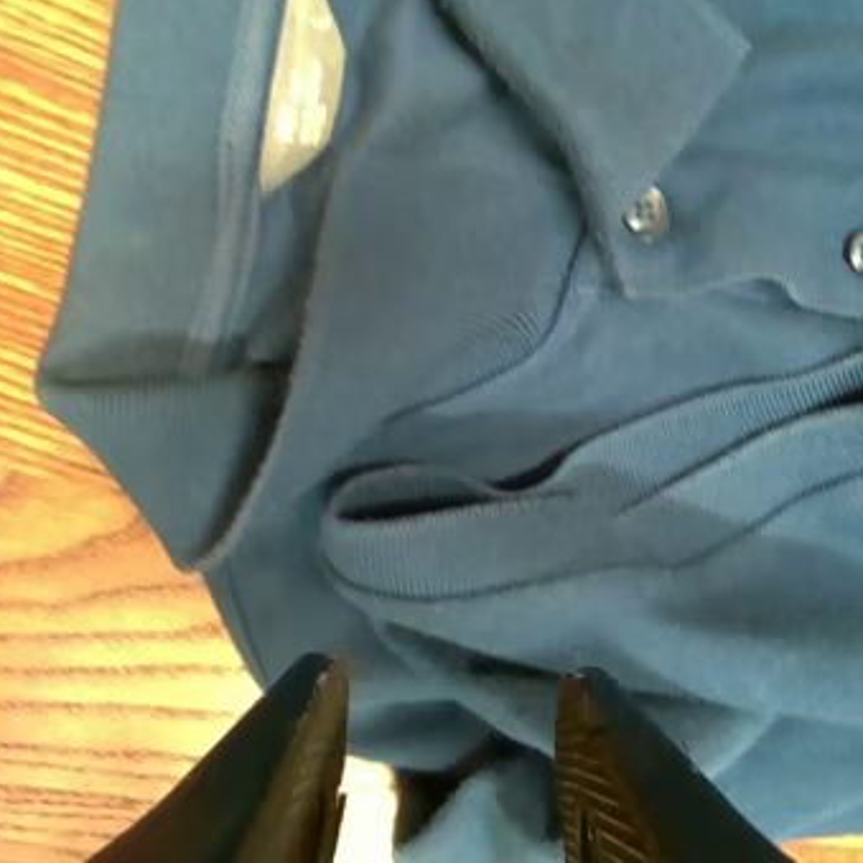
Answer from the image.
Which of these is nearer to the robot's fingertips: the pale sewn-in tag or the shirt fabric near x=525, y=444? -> the shirt fabric
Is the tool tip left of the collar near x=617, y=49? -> yes
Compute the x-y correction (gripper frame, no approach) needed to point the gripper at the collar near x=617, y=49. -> right by 1.4 inches, up by 2.5 inches
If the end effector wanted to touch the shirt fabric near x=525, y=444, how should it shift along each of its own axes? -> right by 0.7 inches, down by 0.9 inches, forward by 4.1 inches
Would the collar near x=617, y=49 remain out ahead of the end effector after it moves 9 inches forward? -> no
